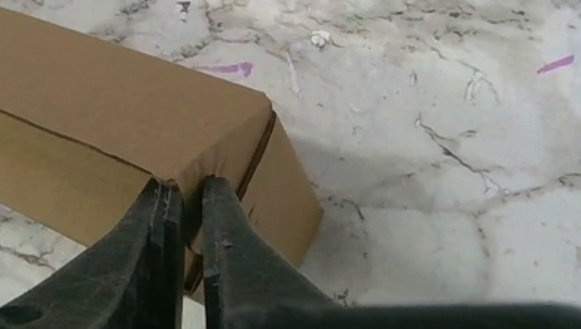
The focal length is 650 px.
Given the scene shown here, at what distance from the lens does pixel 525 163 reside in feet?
0.751

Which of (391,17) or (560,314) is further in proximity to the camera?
(391,17)

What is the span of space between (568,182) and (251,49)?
0.123 meters

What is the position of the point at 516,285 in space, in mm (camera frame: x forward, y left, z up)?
(230, -75, -40)

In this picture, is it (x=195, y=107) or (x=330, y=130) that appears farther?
(x=330, y=130)

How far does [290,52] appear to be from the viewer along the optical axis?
25.4 cm

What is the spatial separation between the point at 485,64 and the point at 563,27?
2.8 centimetres

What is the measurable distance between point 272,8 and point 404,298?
0.121 metres

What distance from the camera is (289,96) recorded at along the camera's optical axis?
25.4 centimetres

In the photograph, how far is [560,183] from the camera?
0.741 feet

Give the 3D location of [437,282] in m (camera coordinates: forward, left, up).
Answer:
(0.237, -0.050, -0.040)

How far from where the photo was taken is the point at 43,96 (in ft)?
0.508

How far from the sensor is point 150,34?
0.273m

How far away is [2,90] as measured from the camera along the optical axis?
0.155 meters

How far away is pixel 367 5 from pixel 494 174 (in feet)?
0.250

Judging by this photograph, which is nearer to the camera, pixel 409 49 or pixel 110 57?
pixel 110 57

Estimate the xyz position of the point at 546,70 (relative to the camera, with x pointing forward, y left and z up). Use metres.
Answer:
(0.227, -0.086, 0.032)

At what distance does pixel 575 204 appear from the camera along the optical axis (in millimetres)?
225

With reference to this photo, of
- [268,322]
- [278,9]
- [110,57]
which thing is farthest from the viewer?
[278,9]

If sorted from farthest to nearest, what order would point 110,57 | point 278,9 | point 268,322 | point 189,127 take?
1. point 278,9
2. point 110,57
3. point 189,127
4. point 268,322

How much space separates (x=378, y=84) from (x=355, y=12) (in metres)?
0.029

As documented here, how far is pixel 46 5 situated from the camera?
0.290 metres
